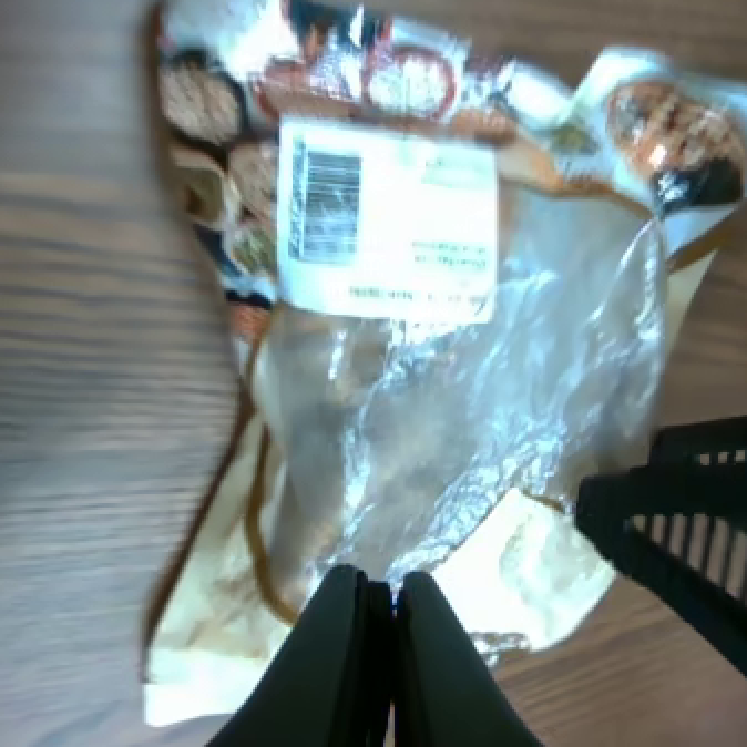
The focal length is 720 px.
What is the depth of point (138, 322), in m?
0.187
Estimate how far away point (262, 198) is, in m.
0.161
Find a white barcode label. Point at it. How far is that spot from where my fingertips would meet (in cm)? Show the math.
Where the fingertips would meet: pixel (377, 604), depth ≈ 9.5 cm
White barcode label: pixel (389, 196), depth ≈ 15.6 cm
Ahead = object depth − fingertip depth = 15.6 − 9.5 = 6.1 cm
Right of the fingertips ≈ 0.2 cm
Down from the fingertips ≈ -6.7 cm
Straight-line distance = √(ahead² + right² + down²) = √(6.1² + 0.2² + (-6.7)²) = 9.1 cm
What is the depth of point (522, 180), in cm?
16.6
